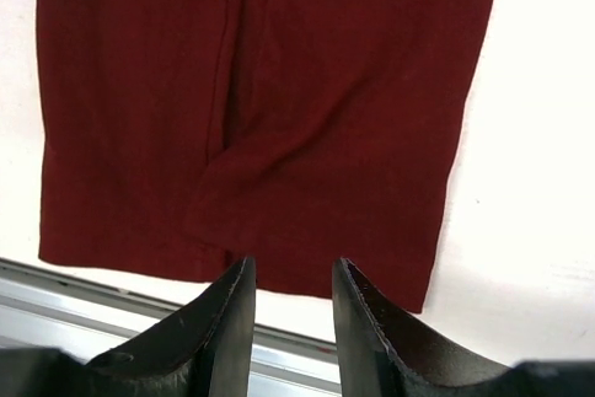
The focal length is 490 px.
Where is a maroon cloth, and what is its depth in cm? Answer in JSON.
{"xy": [256, 73], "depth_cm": 24.5}
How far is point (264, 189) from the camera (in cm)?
26.2
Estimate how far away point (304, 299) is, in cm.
27.8
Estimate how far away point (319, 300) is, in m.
0.277
